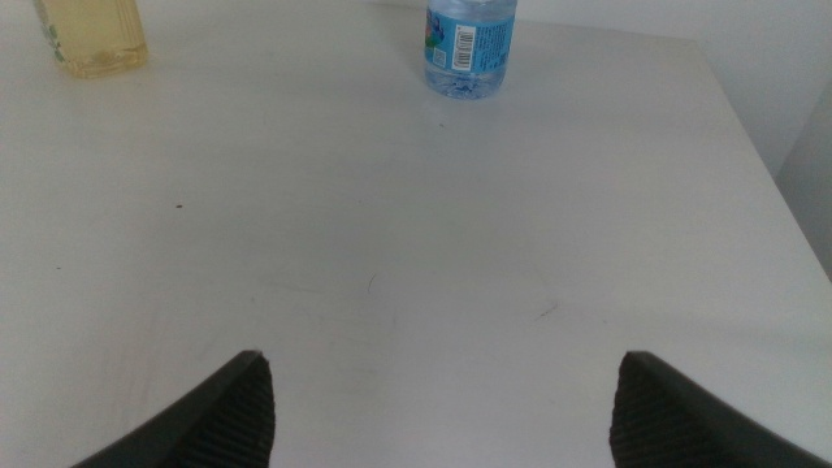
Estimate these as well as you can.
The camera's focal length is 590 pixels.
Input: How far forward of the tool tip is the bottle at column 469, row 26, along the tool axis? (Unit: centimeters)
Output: around 36.0 centimeters
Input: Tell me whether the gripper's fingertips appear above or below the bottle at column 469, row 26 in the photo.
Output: below
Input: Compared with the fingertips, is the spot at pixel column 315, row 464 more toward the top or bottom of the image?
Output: bottom
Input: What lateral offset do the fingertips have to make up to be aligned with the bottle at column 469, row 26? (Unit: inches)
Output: right 1.2 inches
